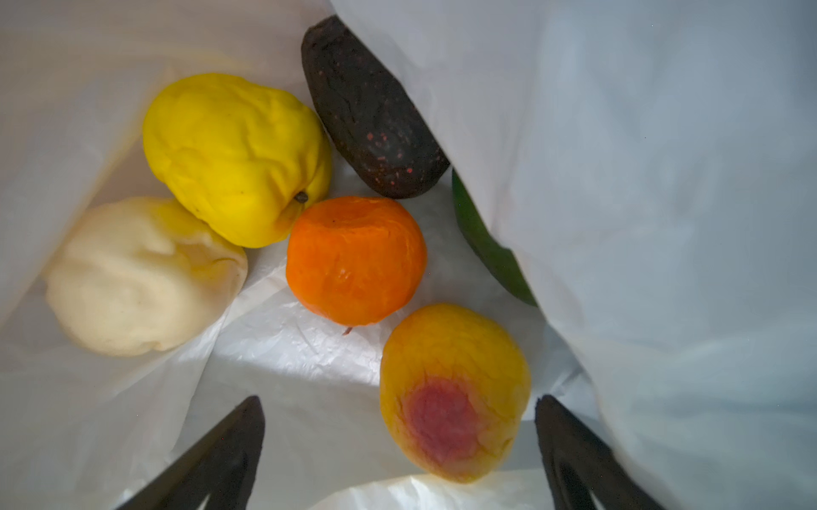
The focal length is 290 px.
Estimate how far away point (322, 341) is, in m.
0.164
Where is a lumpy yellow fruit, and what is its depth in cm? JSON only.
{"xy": [233, 158], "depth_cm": 11.0}
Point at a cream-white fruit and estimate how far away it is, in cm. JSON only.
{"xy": [141, 278], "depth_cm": 11.8}
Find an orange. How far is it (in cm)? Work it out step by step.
Position in the image: (356, 260)
Endpoints: (287, 259), (426, 264)
Span in pixels = sqrt((426 - 287)**2 + (264 - 259)**2) = 139 px
Physical span ~ 5.9 cm
Depth = focal length * physical span / span in pixels = 290 * 5.9 / 139 = 12.3 cm
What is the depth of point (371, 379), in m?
0.160
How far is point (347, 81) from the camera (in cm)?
11.5
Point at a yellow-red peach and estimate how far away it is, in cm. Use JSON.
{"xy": [455, 392], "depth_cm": 10.3}
